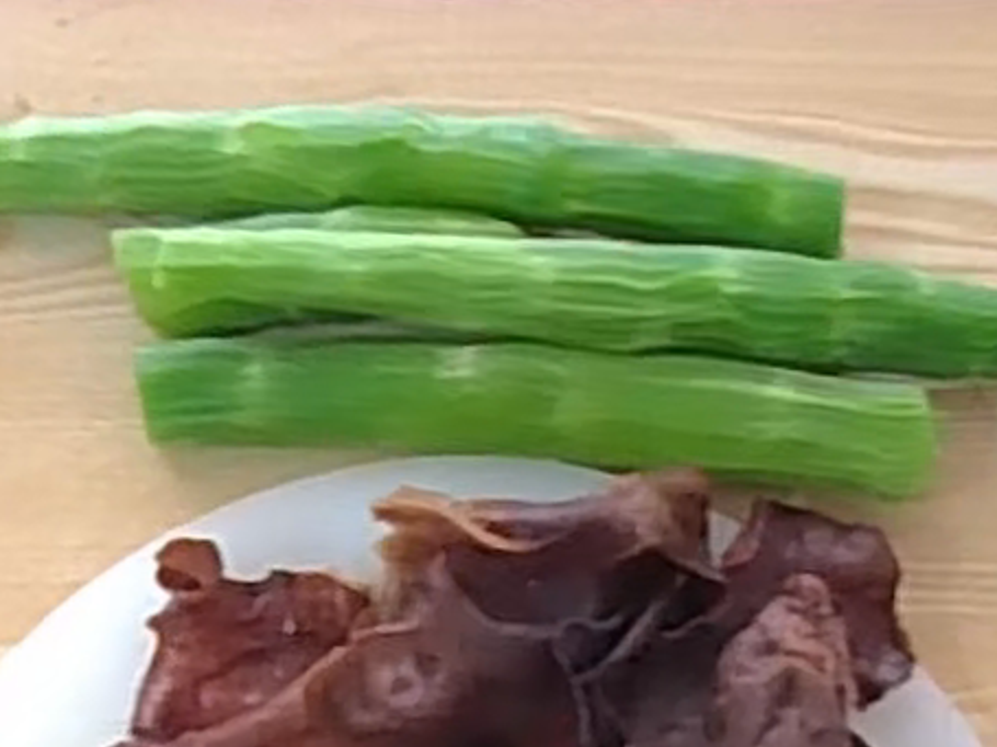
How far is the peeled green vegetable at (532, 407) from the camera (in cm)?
54.9
